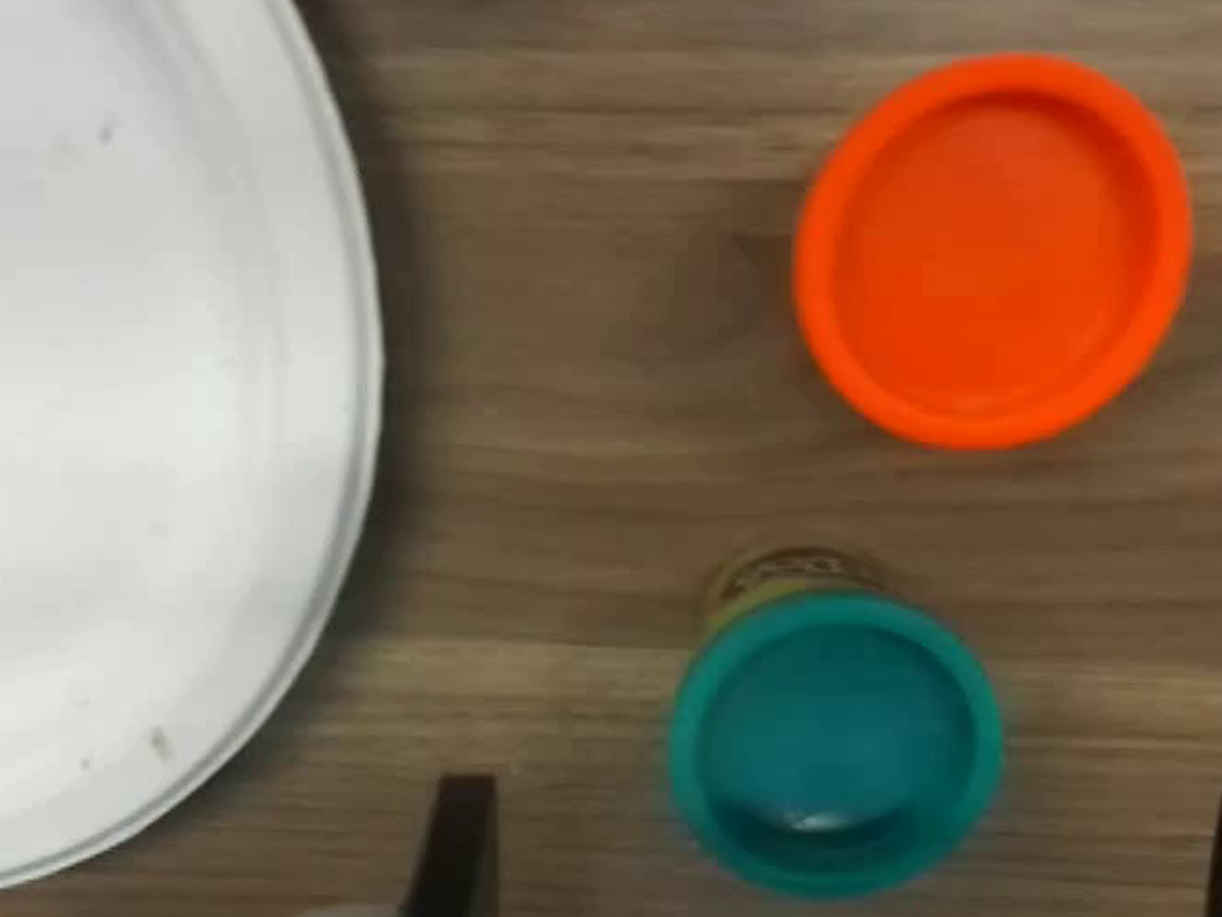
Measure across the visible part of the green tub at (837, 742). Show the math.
Actual size: about 5.1 cm
Edge pixels: (779, 892), (891, 594)
Apparent size = sqrt((891 - 779)^2 + (892 - 594)^2) = 318 px
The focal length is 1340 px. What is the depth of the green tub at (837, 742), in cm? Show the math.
Distance = focal length * actual size / apparent size = 1340 * 5.1 / 318 = 21.5 cm
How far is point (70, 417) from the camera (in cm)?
24.2
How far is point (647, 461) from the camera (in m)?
0.244
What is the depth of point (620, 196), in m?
0.227
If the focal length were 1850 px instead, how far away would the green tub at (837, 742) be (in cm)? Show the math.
Distance = focal length * actual size / apparent size = 1850 * 5.1 / 318 = 29.7 cm
